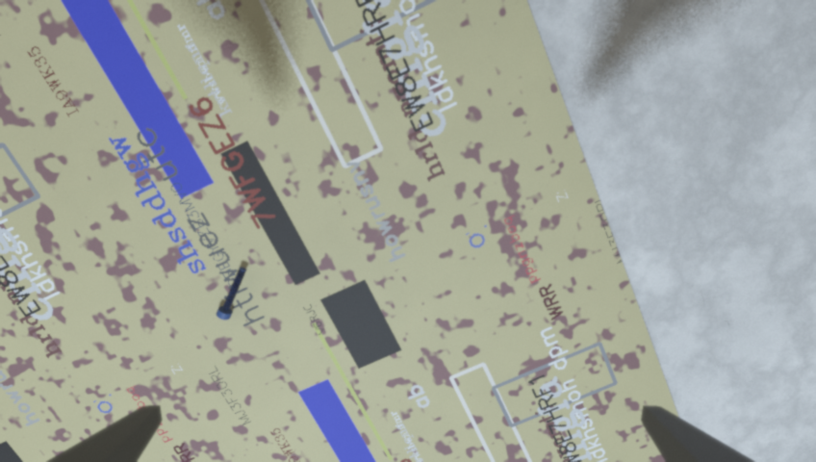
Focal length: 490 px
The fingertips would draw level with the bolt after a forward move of 3.7 inches.
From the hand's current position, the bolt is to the left.
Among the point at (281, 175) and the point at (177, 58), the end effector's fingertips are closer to the point at (281, 175).
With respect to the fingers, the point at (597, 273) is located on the right.
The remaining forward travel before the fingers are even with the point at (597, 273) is 4.0 inches.
